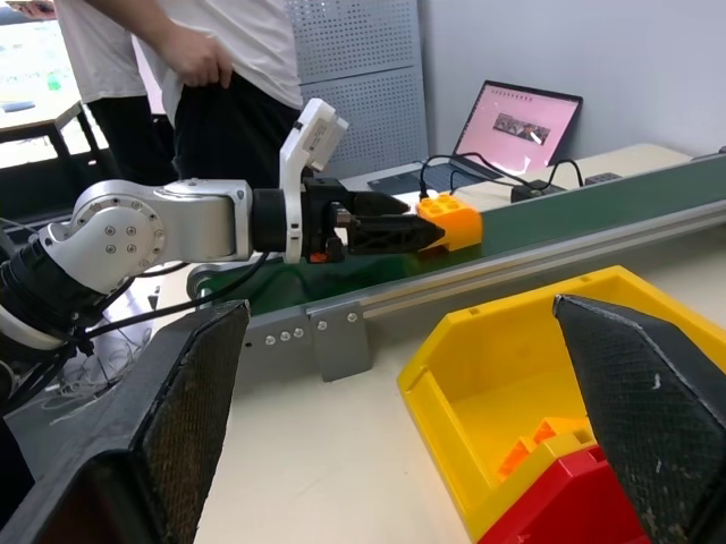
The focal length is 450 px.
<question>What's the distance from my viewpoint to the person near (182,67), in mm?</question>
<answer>Roughly 819 mm from the viewpoint.</answer>
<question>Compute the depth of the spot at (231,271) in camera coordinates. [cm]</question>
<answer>Its depth is about 41.1 cm.</answer>
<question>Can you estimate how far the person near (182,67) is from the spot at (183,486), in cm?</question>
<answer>90.8 cm or so.</answer>
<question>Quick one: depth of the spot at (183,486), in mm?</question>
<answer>Roughly 66 mm from the viewpoint.</answer>
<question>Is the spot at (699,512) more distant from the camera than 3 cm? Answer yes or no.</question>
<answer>yes</answer>
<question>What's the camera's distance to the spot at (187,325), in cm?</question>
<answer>8.0 cm, roughly.</answer>
